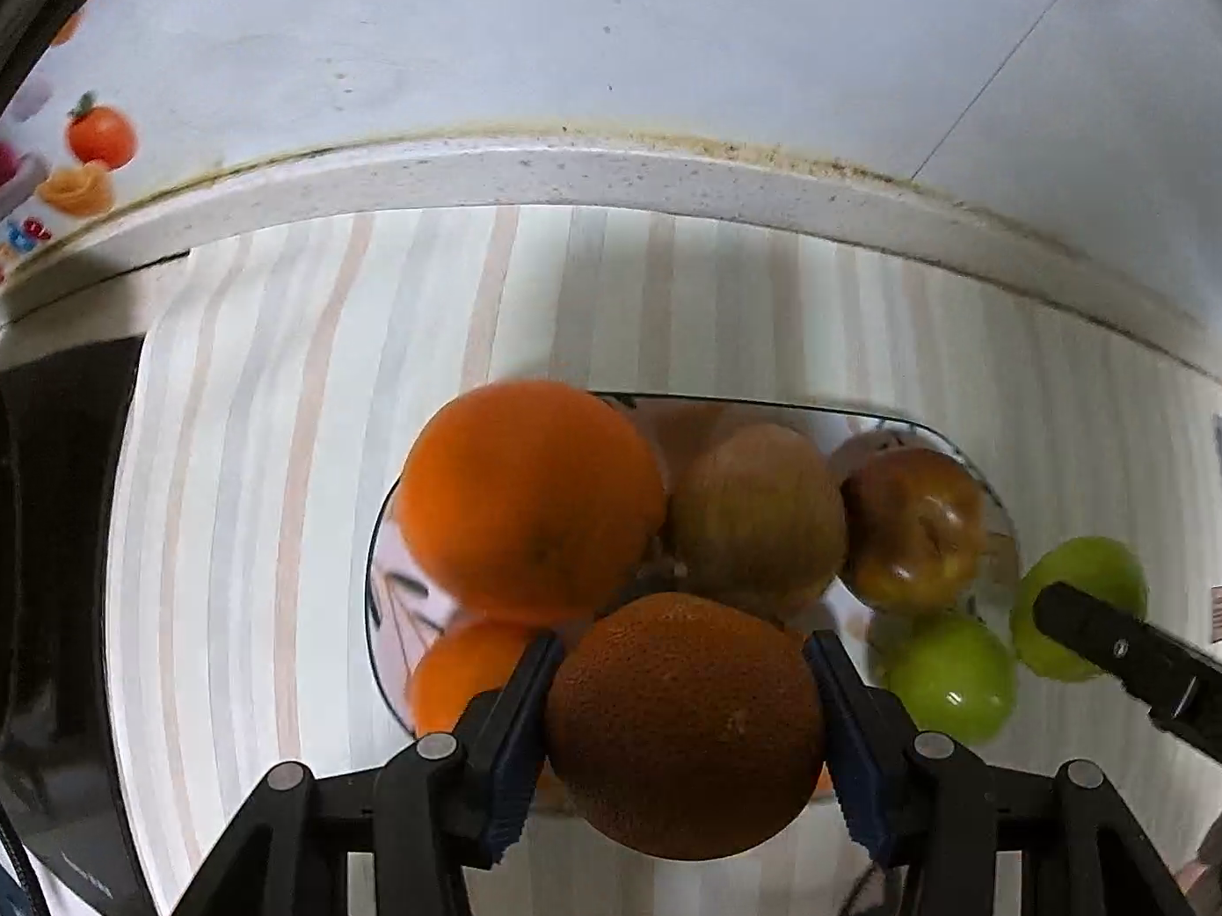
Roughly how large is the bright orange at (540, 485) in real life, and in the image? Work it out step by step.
Actual span: about 7.3 cm
Edges: (452, 598), (606, 402)
Apparent span = sqrt((606 - 452)^2 + (598 - 402)^2) = 249 px
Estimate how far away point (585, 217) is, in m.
0.239
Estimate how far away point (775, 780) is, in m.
0.078
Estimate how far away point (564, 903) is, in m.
0.183
